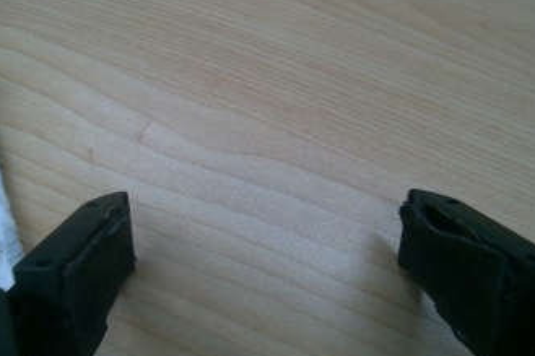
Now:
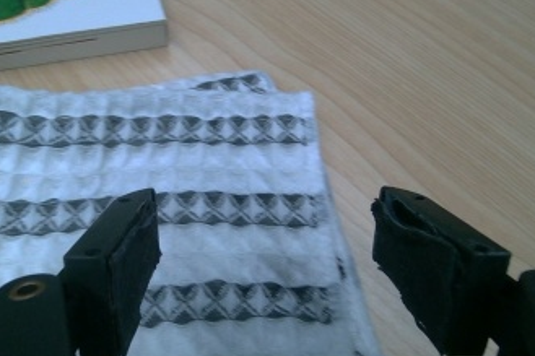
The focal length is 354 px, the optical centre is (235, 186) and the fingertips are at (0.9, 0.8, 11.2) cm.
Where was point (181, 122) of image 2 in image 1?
out of view
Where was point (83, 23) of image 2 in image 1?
out of view
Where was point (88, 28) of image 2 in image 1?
out of view
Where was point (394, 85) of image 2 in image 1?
[106, 15]
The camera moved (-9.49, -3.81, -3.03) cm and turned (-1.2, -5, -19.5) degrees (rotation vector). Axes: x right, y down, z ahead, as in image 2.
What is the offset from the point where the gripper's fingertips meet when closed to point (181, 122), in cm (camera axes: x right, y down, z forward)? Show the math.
Same point in image 1: out of view, so can't triangulate
Depth by eye ~ 15.9 cm
Right of the camera = (x - centre x) * depth / focal length = (181 - 235) * 15.9 / 354 = -2.4 cm
Down from the camera = (y - centre y) * depth / focal length = (122 - 186) * 15.9 / 354 = -2.9 cm
From the fingertips = (right, down, depth) - fingertips = (-2.4, -2.9, 15.9) - (0.9, 0.8, 11.2) = (-3.3, -3.7, 4.7) cm
Would closing now pinch that exact spot? no
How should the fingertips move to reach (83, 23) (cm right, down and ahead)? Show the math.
Same point in image 1: out of view, so can't triangulate
Depth by eye ~ 17.2 cm
Right of the camera = (x - centre x) * depth / focal length = (83 - 235) * 17.2 / 354 = -7.4 cm
Down from the camera = (y - centre y) * depth / focal length = (23 - 186) * 17.2 / 354 = -7.9 cm
From the fingertips = (right, down, depth) - fingertips = (-7.4, -7.9, 17.2) - (0.9, 0.8, 11.2) = (-8.3, -8.7, 6.0) cm
Would closing now pinch that exact spot? no
